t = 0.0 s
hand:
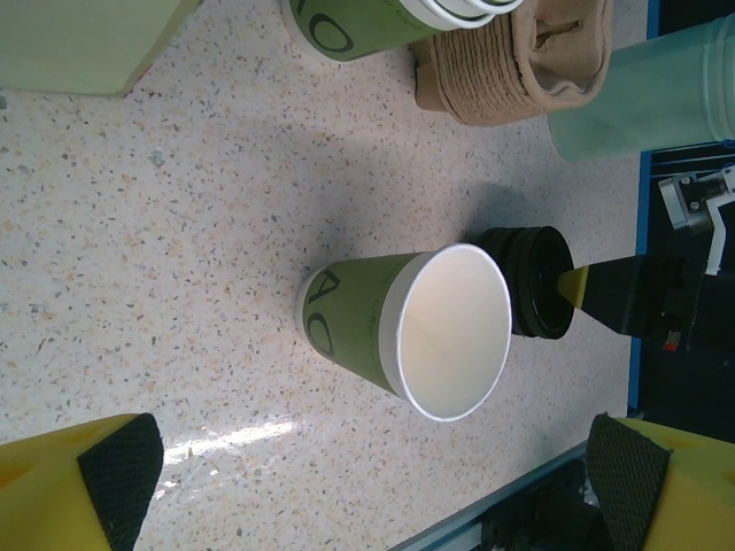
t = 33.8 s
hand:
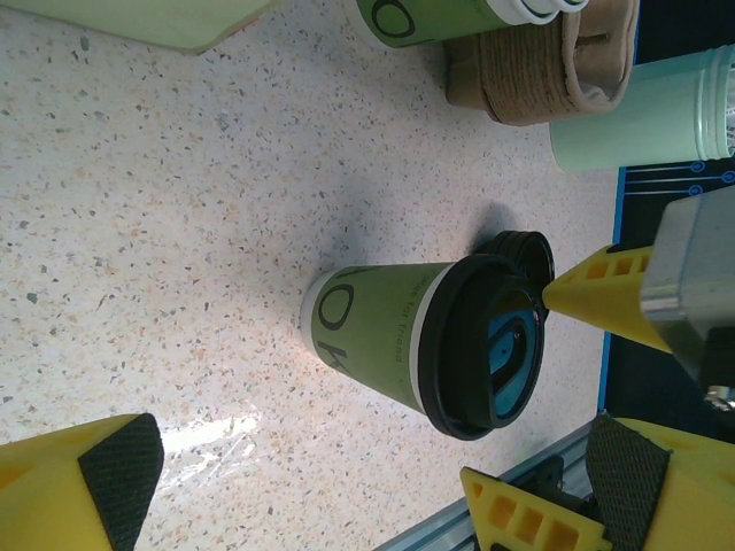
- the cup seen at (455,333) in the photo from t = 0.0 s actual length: 0.115 m
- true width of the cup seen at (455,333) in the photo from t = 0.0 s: 0.077 m
